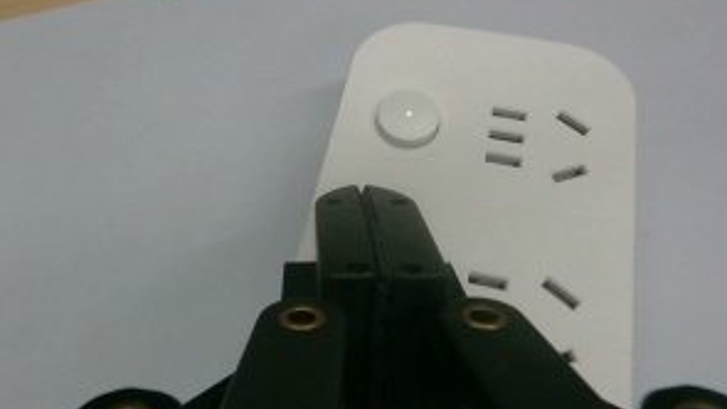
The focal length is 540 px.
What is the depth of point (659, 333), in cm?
13.5
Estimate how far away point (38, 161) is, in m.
0.160
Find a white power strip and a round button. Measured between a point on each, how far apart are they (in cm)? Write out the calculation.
White power strip: pixel (528, 176), depth ≈ 11.6 cm
Round button: pixel (407, 117), depth ≈ 12.1 cm
Offset across the image ≈ 2.9 cm
Depth offset = 12.1 − 11.6 = 0.5 cm
Distance = √(offset across the image² + depth offset²) = √(2.9² + 0.5²) = 2.9 cm
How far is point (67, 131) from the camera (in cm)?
16.4
